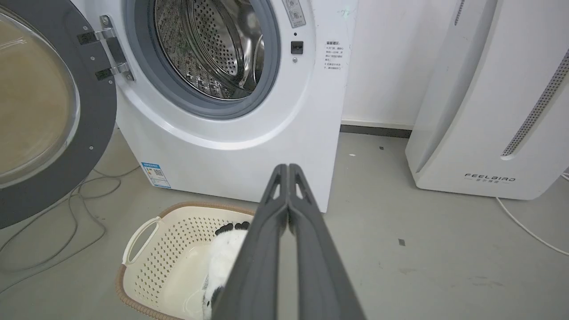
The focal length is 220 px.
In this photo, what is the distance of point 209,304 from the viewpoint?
408 mm

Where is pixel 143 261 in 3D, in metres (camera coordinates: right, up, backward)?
(-0.307, -0.228, -0.467)

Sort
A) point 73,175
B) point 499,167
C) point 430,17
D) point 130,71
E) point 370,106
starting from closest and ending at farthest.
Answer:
1. point 73,175
2. point 130,71
3. point 499,167
4. point 430,17
5. point 370,106

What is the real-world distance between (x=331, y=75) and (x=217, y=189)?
490 mm

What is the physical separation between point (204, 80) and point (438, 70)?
30.61 inches

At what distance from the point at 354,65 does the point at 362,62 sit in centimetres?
2.9

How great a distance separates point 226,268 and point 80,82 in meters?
0.473

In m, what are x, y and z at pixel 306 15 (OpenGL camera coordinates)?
(0.039, 0.241, -0.365)

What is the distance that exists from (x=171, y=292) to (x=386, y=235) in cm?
59.0

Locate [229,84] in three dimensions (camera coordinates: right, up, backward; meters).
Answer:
(-0.217, 0.291, -0.868)

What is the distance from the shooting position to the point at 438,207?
69.6cm

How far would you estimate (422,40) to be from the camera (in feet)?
2.496

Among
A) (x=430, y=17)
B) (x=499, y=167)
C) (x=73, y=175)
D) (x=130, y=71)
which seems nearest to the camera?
(x=73, y=175)

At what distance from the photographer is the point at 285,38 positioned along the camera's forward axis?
1.315 feet

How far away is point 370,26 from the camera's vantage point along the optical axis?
77.0 centimetres

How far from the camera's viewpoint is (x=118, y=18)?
0.442 metres

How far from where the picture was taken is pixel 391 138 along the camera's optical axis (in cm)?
101.4

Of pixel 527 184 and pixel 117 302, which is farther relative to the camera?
pixel 527 184

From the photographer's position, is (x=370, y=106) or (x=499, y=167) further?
(x=370, y=106)

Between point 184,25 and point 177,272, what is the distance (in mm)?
814

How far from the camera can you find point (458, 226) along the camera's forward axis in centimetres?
63.7

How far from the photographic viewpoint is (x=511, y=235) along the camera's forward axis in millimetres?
599

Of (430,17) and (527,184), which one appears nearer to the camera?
(527,184)
